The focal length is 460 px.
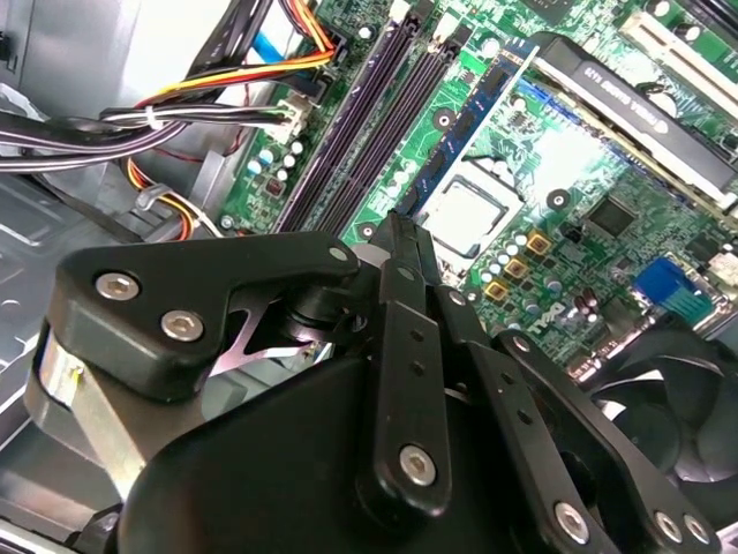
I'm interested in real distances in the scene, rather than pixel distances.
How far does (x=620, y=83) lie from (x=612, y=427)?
0.379 ft

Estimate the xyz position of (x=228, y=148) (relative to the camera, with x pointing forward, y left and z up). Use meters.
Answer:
(0.265, 0.081, 0.073)

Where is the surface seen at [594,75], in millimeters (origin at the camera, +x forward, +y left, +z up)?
(152, -76, 67)

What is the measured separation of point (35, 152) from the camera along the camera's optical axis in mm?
190

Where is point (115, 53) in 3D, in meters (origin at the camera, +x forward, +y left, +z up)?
(0.253, 0.141, 0.124)

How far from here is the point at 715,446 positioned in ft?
0.533

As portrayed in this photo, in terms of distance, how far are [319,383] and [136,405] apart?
2.9 cm

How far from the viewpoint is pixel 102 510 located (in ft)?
0.686

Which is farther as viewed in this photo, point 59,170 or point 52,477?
point 52,477

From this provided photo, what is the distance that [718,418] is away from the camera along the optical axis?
0.167 meters

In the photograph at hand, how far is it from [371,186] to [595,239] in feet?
0.417

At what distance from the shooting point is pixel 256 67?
0.186m

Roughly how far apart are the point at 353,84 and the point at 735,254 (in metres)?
0.204

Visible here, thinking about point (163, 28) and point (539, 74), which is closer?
point (539, 74)

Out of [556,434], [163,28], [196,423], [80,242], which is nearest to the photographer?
[196,423]

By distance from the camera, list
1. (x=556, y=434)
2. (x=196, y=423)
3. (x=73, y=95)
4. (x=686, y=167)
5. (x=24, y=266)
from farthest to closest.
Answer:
1. (x=73, y=95)
2. (x=24, y=266)
3. (x=686, y=167)
4. (x=556, y=434)
5. (x=196, y=423)

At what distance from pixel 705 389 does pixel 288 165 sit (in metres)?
0.212

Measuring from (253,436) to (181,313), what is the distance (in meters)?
0.024

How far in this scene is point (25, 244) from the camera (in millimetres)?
192

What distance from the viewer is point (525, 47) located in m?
0.164

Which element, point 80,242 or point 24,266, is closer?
point 24,266

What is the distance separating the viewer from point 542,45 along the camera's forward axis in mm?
156

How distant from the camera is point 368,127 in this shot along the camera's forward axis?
0.771 ft
